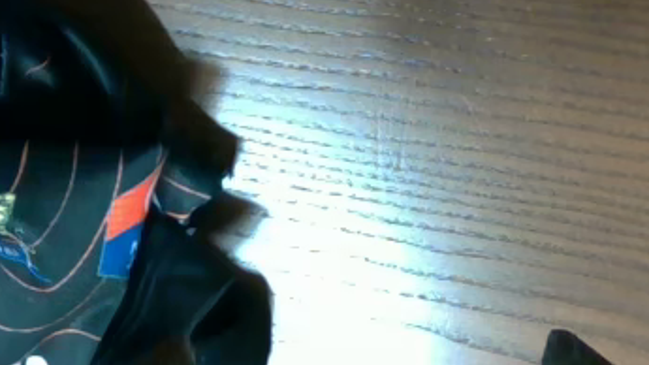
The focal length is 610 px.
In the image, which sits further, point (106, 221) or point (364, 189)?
point (364, 189)

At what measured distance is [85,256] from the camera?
15.6 cm

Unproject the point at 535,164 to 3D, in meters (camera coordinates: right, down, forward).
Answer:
(0.059, -0.005, 0.167)

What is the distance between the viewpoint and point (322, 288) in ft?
0.627

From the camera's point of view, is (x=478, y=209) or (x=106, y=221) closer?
(x=106, y=221)

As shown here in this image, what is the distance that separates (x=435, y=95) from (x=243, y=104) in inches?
2.11

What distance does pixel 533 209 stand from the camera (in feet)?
0.564

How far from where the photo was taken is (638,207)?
0.548 ft

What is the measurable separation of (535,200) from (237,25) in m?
0.096

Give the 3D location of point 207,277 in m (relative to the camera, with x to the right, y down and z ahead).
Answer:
(-0.032, 0.026, 0.171)

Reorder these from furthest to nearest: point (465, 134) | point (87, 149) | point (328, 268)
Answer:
point (328, 268)
point (465, 134)
point (87, 149)

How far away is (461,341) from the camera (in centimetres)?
19.1

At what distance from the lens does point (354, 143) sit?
0.173 meters

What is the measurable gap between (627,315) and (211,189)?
0.129m

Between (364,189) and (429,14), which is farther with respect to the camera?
(364,189)

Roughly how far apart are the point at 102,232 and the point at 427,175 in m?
0.087

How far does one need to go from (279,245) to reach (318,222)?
0.048 feet

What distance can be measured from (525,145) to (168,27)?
0.103 metres

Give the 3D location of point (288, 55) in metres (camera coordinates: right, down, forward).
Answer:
(-0.009, -0.035, 0.166)

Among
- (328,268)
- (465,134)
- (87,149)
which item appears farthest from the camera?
(328,268)

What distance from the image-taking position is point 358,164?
0.175 meters

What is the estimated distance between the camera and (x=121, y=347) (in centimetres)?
17.6

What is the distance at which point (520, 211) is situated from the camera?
173 mm
